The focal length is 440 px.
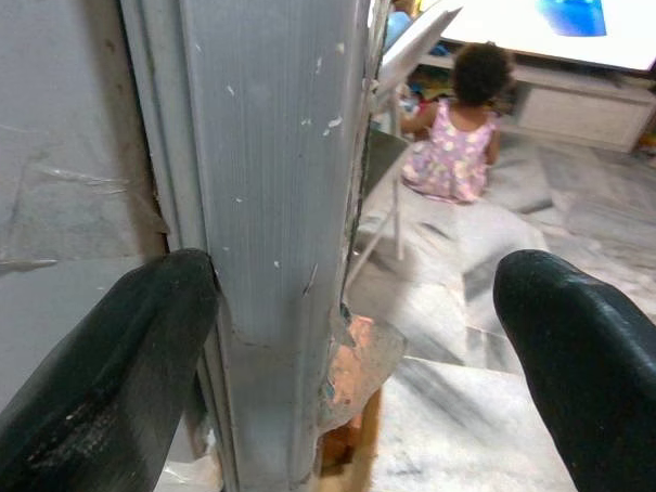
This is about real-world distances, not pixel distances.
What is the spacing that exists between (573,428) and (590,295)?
0.022 m

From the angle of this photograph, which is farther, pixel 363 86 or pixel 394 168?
pixel 394 168

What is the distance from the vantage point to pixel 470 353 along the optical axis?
3.358ft

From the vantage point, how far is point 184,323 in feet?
0.273

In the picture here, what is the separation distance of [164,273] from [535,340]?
0.235 feet

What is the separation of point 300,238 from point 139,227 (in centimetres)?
3.7

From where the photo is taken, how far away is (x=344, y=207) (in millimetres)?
99

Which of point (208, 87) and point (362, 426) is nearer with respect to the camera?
point (208, 87)

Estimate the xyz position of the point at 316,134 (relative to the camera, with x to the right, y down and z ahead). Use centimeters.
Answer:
(-0.2, -2.1, 8.4)

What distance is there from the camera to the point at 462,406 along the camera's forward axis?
952mm

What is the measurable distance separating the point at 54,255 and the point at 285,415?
0.091m

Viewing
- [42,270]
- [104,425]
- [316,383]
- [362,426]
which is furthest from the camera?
[362,426]

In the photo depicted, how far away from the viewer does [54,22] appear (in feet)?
0.239

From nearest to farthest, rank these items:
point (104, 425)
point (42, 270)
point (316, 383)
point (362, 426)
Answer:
point (104, 425) < point (42, 270) < point (316, 383) < point (362, 426)

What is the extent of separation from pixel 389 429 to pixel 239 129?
0.935 metres

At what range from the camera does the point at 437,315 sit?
3.535 feet

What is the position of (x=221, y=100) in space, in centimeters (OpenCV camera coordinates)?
(-1.9, -2.6, 7.9)

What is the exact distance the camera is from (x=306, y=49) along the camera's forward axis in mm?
75

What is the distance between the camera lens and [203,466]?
0.178 metres

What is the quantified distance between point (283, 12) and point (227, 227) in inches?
1.76

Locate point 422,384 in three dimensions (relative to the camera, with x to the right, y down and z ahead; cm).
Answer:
(20.9, 30.7, 97.5)

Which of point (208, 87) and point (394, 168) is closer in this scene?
point (208, 87)

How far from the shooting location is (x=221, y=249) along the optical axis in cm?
10.2
